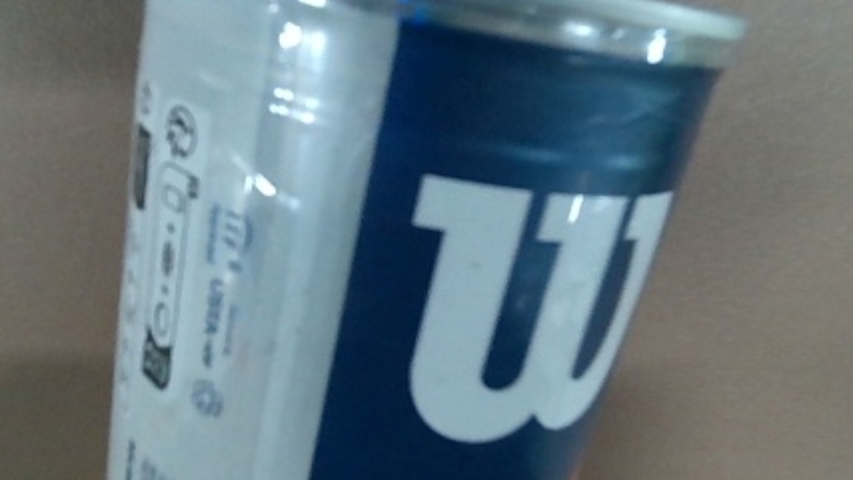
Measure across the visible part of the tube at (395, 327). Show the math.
Physical size ≈ 7.0 cm
Opposite edges: (120, 307), (620, 345)
Size in the image = sqrt((620 - 120)^2 + (345 - 307)^2) = 501 px
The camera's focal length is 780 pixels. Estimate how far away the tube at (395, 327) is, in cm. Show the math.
Distance from the camera = focal length * physical size / size in the image = 780 * 7.0 / 501 = 10.9 cm
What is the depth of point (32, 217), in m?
0.154
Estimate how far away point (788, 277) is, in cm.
14.6
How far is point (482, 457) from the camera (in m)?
0.100
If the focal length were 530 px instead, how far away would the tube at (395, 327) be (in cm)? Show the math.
Distance from the camera = focal length * physical size / size in the image = 530 * 7.0 / 501 = 7.4 cm
